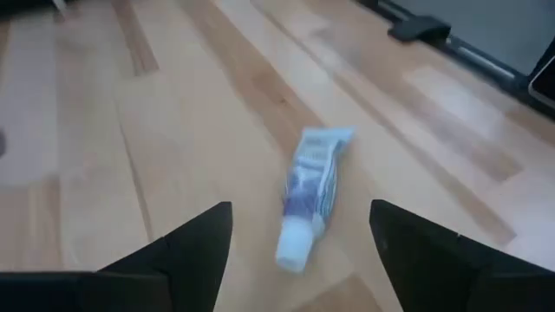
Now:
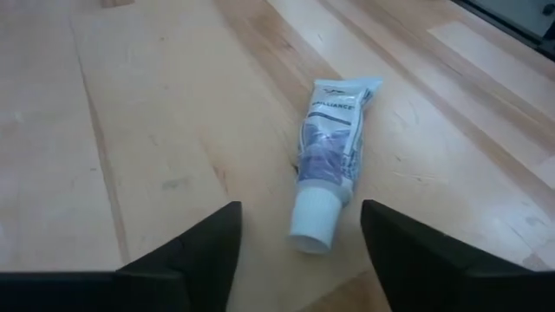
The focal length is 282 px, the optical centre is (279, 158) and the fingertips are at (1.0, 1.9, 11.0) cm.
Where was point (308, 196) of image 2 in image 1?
[288, 228]
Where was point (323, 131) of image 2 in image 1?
[301, 177]
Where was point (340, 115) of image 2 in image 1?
[315, 163]
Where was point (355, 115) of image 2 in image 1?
[327, 163]
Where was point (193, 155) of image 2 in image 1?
[208, 198]
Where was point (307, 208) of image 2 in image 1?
[288, 237]
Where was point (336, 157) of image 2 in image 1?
[310, 198]
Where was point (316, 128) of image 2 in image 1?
[297, 175]
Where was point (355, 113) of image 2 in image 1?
[328, 161]
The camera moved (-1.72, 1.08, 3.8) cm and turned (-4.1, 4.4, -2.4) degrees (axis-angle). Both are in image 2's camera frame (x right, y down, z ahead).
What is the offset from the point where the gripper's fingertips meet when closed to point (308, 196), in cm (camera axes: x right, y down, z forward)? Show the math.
Match in image 1: (288, 228)
Lens distortion: small
With the camera's turn undone = (288, 228) rotated by (4.1, -4.4, 2.4) degrees = (264, 207)
Parallax in x = 264 - 308 = -44 px
Pixels from centre = 264 - 279 = -15 px
Depth = (focal length * move right - pixels from centre * move ahead) / parallax = (282 * (-1.72) - (-15) * 3.8) / (-44) = (-485.04 - (-57)) / (-44) = -428.04 / (-44) = 9.7 cm
Right of the camera = (x - centre x) * depth / focal length = (308 - 279) * 9.7 / 282 = 1.0 cm
Down from the camera = (y - centre y) * depth / focal length = (196 - 158) * 9.7 / 282 = 1.3 cm
From the fingertips = (right, down, depth) - fingertips = (1.0, 1.3, 9.7) - (1.0, 1.9, 11.0) = (0.0, -0.6, -1.3) cm
Would closing now pinch that exact spot? yes
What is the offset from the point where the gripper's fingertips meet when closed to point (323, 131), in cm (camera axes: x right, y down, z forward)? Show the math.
Match in image 1: (301, 177)
Lens distortion: small
With the camera's turn undone = (301, 177) rotated by (4.1, -4.4, 2.4) degrees = (279, 157)
Parallax in x = 279 - 323 = -44 px
Pixels from centre = 279 - 279 = 0 px
Depth = (focal length * move right - pixels from centre * move ahead) / parallax = (282 * (-1.72) - 0 * 3.8) / (-44) = (-485.04 - 0) / (-44) = -485.04 / (-44) = 11.0 cm
Right of the camera = (x - centre x) * depth / focal length = (323 - 279) * 11.0 / 282 = 1.7 cm
Down from the camera = (y - centre y) * depth / focal length = (131 - 158) * 11.0 / 282 = -1.1 cm
From the fingertips = (right, down, depth) - fingertips = (1.7, -1.1, 11.0) - (1.0, 1.9, 11.0) = (0.7, -3.0, 0.0) cm
Would closing now pinch that exact spot? no
